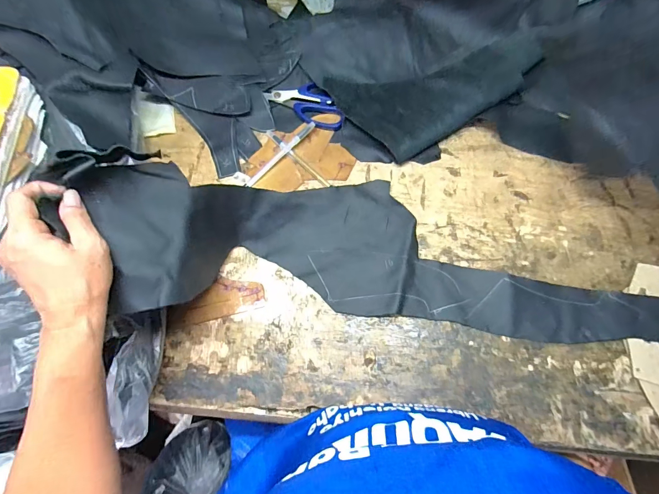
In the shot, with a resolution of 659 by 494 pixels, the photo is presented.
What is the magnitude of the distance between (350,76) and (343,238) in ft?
0.843

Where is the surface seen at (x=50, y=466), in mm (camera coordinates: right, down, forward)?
(-201, 159, 261)

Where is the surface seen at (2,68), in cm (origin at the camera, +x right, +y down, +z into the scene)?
(-34.7, -18.9, 40.2)

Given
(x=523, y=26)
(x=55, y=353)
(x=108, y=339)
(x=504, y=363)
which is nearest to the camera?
(x=55, y=353)

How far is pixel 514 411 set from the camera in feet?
1.276

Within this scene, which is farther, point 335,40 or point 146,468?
point 146,468

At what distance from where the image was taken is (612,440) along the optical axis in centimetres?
37.2

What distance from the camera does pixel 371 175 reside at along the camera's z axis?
1.664 feet

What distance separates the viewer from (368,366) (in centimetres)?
41.8

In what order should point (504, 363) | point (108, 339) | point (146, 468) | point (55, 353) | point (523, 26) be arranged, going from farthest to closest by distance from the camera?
point (146, 468) > point (523, 26) > point (504, 363) > point (108, 339) > point (55, 353)

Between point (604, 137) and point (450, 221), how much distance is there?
0.607 feet

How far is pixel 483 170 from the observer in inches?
19.58

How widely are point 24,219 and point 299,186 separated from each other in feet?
0.991

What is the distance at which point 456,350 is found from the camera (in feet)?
1.367

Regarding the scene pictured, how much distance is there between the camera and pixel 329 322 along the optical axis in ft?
1.445

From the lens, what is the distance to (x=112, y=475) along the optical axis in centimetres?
29.1

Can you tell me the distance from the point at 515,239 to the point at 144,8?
61.2 cm

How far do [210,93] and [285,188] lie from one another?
186mm

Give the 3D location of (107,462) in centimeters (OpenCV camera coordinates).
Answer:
(-17.9, 17.5, 29.0)

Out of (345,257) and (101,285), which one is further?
(345,257)

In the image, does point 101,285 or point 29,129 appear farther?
point 29,129

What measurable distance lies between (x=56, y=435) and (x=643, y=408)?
1.861 feet

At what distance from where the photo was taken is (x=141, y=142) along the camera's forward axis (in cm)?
51.6
